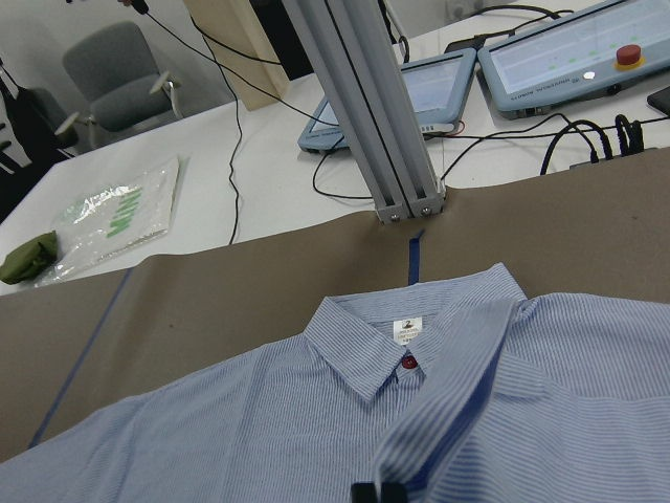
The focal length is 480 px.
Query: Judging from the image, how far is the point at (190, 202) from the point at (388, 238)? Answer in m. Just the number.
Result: 0.466
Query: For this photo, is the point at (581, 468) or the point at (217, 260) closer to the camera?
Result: point at (581, 468)
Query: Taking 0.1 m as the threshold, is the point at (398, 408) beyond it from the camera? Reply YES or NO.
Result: YES
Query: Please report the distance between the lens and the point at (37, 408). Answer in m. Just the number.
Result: 0.438
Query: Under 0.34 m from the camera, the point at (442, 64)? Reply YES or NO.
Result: NO
